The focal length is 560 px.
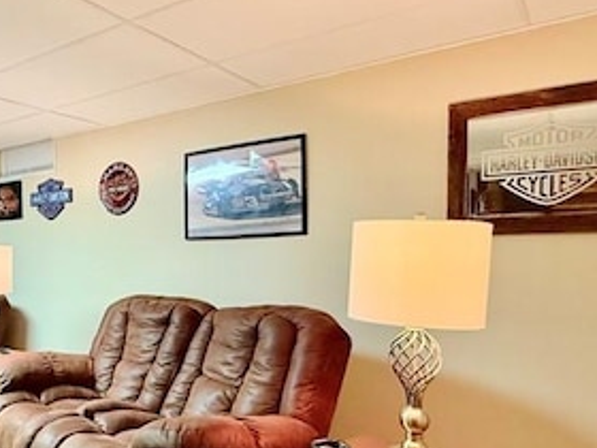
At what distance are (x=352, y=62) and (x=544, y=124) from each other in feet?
2.87

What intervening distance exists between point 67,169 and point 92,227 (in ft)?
1.75

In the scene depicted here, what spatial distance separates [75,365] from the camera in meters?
2.95

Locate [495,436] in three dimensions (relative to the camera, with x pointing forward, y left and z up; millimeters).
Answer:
(2661, -810, -941)

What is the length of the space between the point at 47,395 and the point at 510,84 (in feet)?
8.67

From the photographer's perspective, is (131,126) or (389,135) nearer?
(389,135)

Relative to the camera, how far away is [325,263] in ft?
10.1

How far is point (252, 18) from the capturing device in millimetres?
2327

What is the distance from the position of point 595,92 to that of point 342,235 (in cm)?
115

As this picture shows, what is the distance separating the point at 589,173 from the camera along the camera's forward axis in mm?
2602

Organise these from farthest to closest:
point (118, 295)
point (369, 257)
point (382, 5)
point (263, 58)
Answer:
point (118, 295) > point (263, 58) > point (382, 5) > point (369, 257)

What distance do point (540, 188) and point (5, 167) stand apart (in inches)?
151

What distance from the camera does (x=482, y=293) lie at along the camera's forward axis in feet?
5.78

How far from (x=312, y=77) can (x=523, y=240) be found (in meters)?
1.29

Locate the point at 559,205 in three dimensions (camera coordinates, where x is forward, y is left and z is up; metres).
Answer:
(2.63, -0.99, 0.05)

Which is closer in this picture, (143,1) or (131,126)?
(143,1)

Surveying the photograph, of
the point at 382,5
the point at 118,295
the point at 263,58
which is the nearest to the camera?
the point at 382,5

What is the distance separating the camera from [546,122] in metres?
2.67

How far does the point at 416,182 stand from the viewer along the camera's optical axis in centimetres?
289

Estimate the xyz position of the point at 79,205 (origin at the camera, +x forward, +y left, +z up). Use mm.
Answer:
(3946, 1640, 137)

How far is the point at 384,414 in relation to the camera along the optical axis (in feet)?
9.40

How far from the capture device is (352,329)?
2.97 m
